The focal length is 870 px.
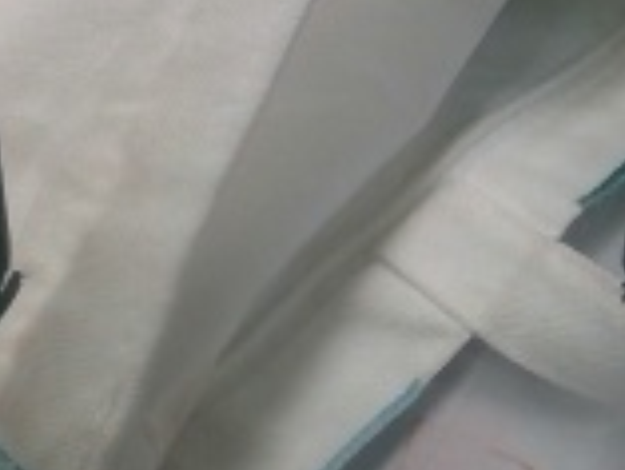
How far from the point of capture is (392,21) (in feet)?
0.545

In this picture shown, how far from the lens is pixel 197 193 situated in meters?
0.128

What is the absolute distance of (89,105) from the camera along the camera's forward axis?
0.151 m

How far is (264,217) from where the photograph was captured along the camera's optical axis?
14.9cm

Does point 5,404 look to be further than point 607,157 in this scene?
No

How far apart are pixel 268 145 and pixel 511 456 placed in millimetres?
75

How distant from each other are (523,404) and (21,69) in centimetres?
11.7

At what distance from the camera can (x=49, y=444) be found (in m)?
0.124

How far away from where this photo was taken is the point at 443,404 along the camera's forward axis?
0.170m

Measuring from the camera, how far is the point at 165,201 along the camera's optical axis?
0.429ft

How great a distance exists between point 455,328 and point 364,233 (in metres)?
0.027

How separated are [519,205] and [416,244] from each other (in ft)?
0.072

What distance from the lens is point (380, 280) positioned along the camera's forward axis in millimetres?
175

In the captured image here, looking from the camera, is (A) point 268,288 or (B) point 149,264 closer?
(B) point 149,264

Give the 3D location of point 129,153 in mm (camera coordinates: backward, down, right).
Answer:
(-138, -13, -30)

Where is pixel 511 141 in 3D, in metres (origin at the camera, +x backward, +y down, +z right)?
(-0.187, -0.020, 0.042)

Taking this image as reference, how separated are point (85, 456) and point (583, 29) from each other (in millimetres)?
152

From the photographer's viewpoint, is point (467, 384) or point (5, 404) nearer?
point (5, 404)

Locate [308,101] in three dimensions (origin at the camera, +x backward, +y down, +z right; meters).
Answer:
(-0.154, -0.024, -0.001)

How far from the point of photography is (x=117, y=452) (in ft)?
0.405

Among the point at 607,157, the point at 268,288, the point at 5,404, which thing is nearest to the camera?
the point at 5,404

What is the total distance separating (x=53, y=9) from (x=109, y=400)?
0.276 feet

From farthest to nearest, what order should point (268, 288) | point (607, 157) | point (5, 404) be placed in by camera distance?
1. point (607, 157)
2. point (268, 288)
3. point (5, 404)
